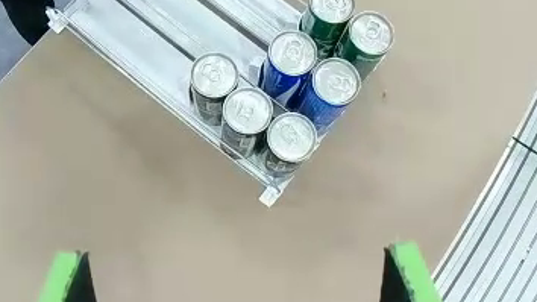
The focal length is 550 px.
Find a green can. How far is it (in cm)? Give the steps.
Location: (369, 37)
Opposite edges: (347, 27), (383, 55)
Size in the image = sqrt((383 - 347)^2 + (55 - 27)^2) = 46 px
True size: about 4.9 cm
Distance = focal length * true size / size in the image = 550 * 4.9 / 46 = 58.6 cm
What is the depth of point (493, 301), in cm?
75.2
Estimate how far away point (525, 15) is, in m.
0.763
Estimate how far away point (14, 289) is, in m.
0.602
